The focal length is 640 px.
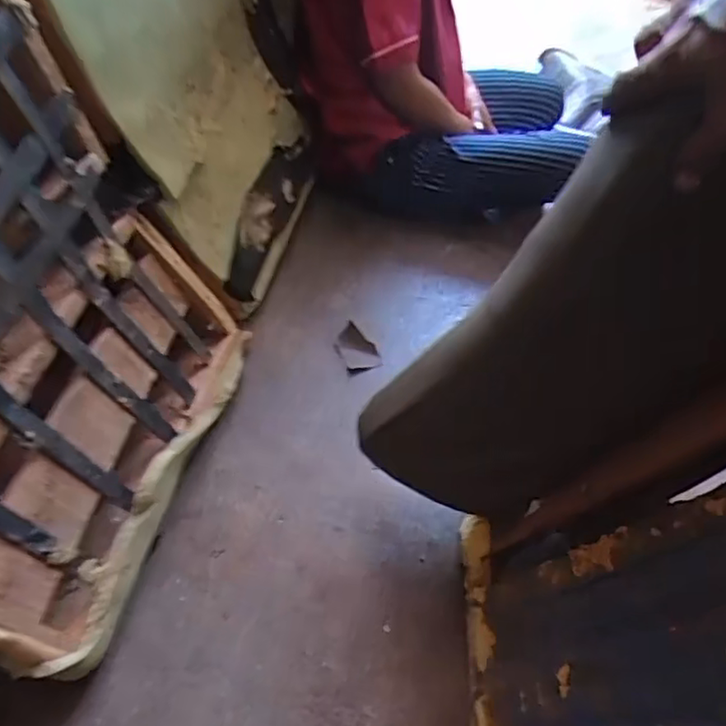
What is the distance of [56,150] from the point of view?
770 mm

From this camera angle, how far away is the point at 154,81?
0.915 m

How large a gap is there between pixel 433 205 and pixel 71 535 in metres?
0.851

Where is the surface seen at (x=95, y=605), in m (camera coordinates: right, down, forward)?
(-0.321, 0.291, 0.754)

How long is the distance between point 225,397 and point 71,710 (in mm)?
460

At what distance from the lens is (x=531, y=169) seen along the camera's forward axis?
1.218 meters

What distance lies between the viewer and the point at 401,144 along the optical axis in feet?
3.955

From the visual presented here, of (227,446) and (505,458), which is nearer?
(505,458)

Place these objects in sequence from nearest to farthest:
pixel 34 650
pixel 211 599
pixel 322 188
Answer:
pixel 34 650
pixel 211 599
pixel 322 188

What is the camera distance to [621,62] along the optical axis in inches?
90.06

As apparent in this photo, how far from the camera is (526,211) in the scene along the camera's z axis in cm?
123.7

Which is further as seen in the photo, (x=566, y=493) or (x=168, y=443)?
(x=168, y=443)

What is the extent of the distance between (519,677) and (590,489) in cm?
21.8

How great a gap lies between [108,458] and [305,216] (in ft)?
1.937

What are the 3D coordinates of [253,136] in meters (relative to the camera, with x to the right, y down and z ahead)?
(-0.185, -0.379, 1.131)

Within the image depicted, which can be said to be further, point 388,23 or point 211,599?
point 388,23

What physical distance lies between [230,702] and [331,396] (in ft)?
1.548

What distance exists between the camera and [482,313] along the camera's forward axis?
0.612 m

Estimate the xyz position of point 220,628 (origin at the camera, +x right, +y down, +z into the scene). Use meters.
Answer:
(-0.184, 0.342, 0.805)

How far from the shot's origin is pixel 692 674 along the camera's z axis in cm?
49.7

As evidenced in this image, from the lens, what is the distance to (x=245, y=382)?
1.036 meters

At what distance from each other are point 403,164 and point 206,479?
678 mm

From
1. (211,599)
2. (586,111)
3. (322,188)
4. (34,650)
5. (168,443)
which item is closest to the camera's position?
(34,650)
